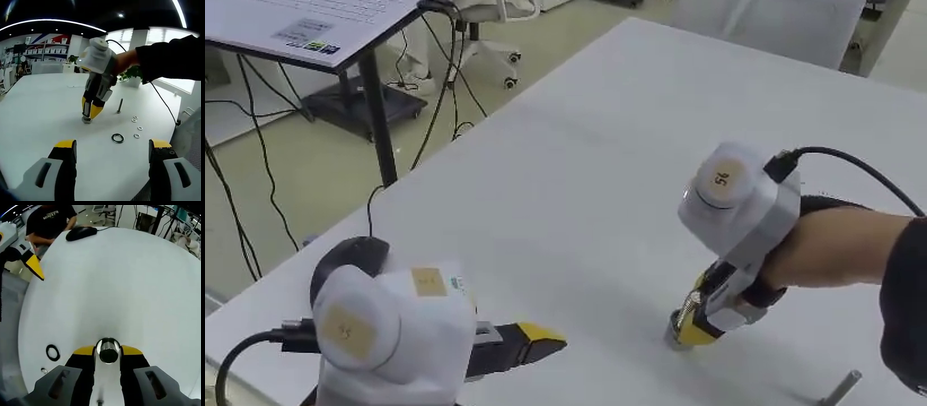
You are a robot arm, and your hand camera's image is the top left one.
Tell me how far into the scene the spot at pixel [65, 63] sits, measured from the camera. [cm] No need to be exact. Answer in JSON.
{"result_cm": 301}
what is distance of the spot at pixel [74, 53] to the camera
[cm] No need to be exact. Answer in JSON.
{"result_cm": 449}
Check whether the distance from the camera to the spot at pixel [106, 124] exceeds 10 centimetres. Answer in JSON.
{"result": true}
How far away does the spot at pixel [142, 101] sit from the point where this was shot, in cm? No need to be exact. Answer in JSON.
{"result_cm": 54}
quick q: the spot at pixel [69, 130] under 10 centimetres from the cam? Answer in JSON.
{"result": false}
